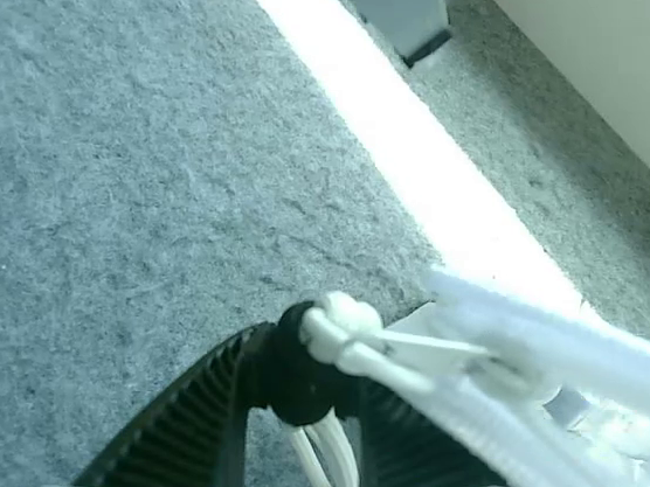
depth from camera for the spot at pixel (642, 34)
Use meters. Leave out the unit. 0.398
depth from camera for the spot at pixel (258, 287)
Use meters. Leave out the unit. 0.239
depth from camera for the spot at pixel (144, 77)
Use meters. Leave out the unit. 0.275
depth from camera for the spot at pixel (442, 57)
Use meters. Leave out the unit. 0.393
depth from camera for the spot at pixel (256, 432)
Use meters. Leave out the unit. 0.206
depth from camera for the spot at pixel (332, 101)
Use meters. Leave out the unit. 0.322
